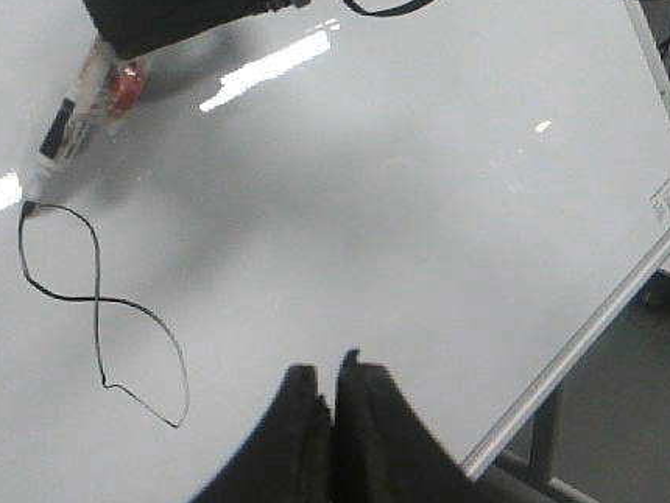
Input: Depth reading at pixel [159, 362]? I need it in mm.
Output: 399
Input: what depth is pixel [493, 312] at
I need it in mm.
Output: 557
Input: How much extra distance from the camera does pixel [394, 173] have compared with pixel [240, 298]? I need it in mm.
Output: 79
